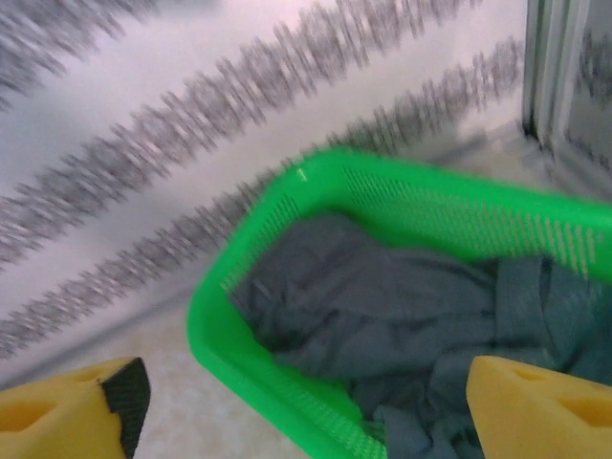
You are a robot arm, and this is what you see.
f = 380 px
Distance, the t-shirts near 382,295 to the metal corner post near 563,86, in centimetres?
Approx. 32 cm.
Could you work out the distance between point 516,432 and point 588,120, in centimetres?
Approx. 48 cm.
What is the distance between point 421,295 and the basket near 205,316, measured point to point, in centimetres?
Approx. 22 cm.
What's the depth of the basket near 205,316 in this frame, in centimetres?
Approx. 38 cm.
The t-shirts near 382,295: more than 16 cm from the lens or not?
Yep.
